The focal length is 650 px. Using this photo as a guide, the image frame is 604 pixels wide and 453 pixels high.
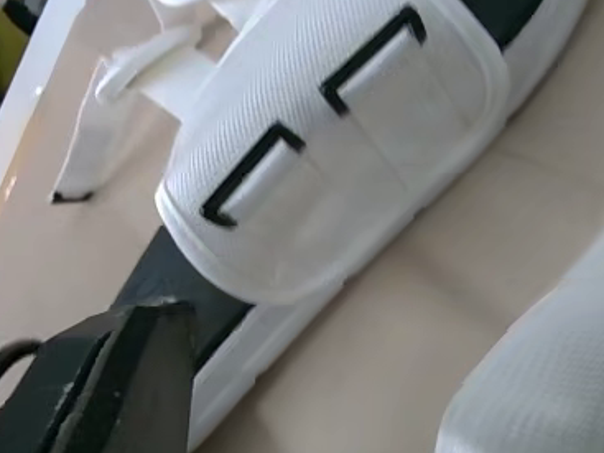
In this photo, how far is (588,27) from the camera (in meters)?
0.168

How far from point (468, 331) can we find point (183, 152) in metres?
0.089

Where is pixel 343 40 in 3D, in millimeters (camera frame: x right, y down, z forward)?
(10, -46, 160)

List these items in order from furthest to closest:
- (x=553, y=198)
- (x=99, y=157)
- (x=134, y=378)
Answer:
(x=99, y=157)
(x=553, y=198)
(x=134, y=378)

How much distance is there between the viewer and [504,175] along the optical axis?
0.172 meters

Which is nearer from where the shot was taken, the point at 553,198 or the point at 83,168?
the point at 553,198

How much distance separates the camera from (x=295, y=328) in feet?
0.688

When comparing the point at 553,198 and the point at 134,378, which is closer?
the point at 134,378

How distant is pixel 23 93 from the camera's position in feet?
1.721

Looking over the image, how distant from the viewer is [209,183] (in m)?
0.164

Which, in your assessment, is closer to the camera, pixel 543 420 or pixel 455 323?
pixel 543 420

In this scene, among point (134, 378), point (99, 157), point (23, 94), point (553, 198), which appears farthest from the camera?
point (23, 94)

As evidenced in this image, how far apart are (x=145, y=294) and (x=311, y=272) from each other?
81 mm

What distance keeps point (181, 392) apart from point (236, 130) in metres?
0.084

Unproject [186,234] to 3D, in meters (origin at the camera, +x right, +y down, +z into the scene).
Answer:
(-0.029, 0.002, 0.168)

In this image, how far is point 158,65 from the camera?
0.227m

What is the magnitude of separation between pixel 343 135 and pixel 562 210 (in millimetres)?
59

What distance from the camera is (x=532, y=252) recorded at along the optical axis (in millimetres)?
159

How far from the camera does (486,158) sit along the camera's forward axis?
18.0 centimetres

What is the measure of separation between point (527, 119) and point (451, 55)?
0.028 metres

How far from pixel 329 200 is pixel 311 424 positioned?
70 mm

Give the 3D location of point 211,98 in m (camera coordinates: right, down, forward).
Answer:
(-0.024, -0.034, 0.174)

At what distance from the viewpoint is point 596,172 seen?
6.01 inches
